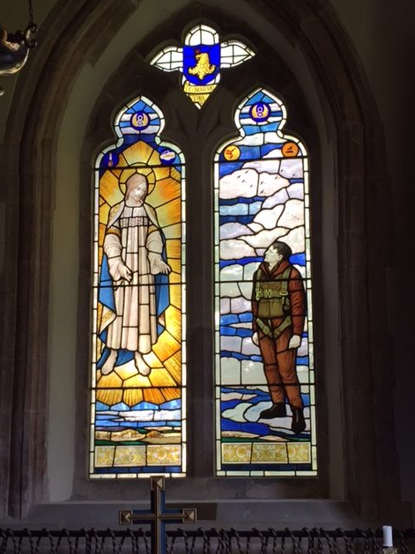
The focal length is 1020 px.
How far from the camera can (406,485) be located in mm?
5543

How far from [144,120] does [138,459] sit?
89.1 inches

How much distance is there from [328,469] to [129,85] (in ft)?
9.44

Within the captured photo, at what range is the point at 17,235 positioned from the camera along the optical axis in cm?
617

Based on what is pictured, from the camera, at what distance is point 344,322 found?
5852 mm

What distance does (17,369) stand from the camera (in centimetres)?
598

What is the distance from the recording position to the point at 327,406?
606 centimetres

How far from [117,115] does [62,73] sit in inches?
23.0

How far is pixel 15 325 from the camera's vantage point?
19.8 ft

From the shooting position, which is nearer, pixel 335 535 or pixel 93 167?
pixel 335 535

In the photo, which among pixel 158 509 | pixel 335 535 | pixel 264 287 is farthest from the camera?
pixel 264 287

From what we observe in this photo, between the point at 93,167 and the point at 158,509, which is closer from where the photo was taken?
the point at 158,509

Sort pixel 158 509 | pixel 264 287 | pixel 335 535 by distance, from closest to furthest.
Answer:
1. pixel 158 509
2. pixel 335 535
3. pixel 264 287

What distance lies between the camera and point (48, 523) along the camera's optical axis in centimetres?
569

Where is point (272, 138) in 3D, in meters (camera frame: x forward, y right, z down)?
(6.66, 0.43, -0.90)

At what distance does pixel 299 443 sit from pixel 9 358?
1.78 meters

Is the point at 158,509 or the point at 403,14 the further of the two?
the point at 403,14

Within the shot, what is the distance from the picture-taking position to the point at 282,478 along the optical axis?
599 centimetres

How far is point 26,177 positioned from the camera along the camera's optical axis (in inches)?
247

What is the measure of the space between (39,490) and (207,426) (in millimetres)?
1051

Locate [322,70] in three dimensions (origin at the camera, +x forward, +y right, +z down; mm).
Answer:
(6212, 703, -1255)

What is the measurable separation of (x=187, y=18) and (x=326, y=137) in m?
1.39

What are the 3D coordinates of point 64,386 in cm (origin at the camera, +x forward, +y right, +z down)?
(620, -87, 66)
